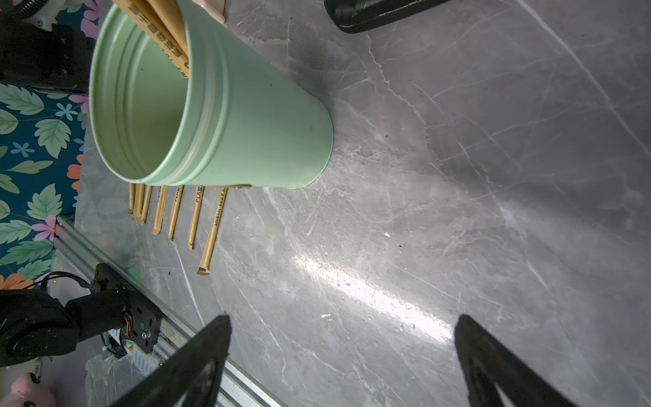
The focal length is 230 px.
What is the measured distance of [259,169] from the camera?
6.95 inches

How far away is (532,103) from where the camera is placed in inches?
7.12

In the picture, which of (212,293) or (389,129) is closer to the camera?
(389,129)

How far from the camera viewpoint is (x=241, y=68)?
0.135 metres

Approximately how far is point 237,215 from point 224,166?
0.582 feet

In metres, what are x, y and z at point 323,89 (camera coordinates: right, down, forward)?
(-0.013, -0.112, 0.254)

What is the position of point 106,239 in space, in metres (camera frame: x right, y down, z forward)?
(-0.451, 0.077, 0.448)

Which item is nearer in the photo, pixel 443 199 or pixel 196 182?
pixel 196 182

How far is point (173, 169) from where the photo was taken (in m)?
0.123

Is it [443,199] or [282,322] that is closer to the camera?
[443,199]

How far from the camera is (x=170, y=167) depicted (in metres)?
0.121

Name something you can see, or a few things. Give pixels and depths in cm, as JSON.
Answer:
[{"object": "straws", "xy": [195, 223], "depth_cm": 33.8}]

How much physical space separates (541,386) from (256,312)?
0.977ft

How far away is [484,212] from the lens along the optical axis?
7.64 inches

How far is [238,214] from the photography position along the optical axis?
307 millimetres

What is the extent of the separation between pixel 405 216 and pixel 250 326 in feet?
0.792

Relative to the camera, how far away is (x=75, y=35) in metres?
0.270

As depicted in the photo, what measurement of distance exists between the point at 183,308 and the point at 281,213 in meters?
0.237
